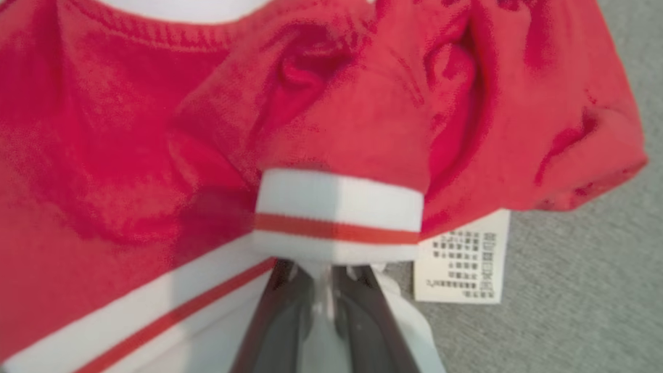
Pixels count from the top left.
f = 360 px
I want to know how far the point at 513,265 is from the camera. Use m. Format: JSON
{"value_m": 0.116}

Camera-to-point at 447,339 range, in m? Format: JSON
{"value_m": 0.110}

So how far away from us is the point at 604,355 in this picture, in m? Format: JSON
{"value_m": 0.115}

